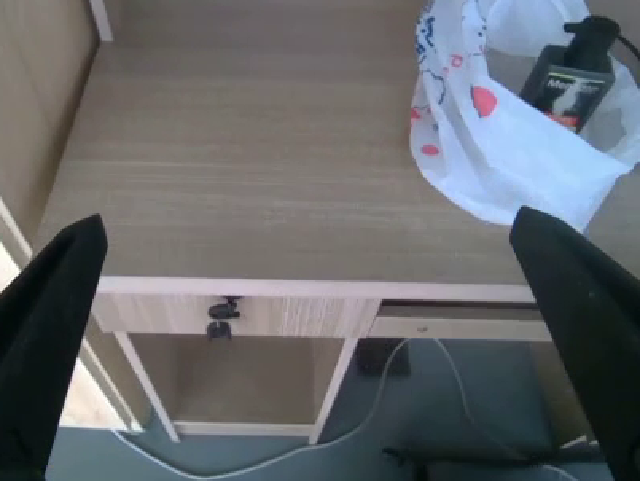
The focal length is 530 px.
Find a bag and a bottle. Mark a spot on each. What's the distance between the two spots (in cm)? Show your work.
Bag: at (500, 156), depth ≈ 43.8 cm
Bottle: at (570, 80), depth ≈ 45.9 cm
Offset in the image plane ≈ 10.2 cm
Depth offset = 45.9 - 43.8 = 2.1 cm
Distance = √(offset in the image plane² + depth offset²) = √(10.2² + 2.1²) = 10.4 cm
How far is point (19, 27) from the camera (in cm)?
45.0
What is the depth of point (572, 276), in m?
0.10
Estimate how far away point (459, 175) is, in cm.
44.9
